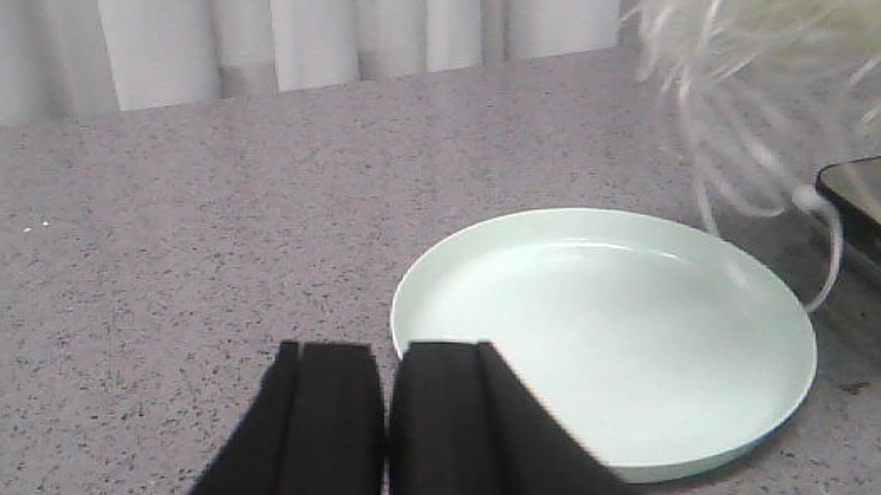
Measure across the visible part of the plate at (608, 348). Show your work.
Actual span ≈ 18.2 cm
Opposite edges: (449, 237), (786, 420)
Span in the image = sqrt((786 - 449)^2 + (420 - 237)^2) = 383 px
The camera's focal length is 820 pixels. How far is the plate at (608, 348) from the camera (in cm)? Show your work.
Distance from the camera = focal length * actual span / span in the image = 820 * 18.2 / 383 = 39.0 cm
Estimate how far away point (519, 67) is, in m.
0.71
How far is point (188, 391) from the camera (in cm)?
37.7
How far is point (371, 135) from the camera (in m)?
0.61
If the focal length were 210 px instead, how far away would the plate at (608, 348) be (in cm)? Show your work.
Distance from the camera = focal length * actual span / span in the image = 210 * 18.2 / 383 = 10.0 cm
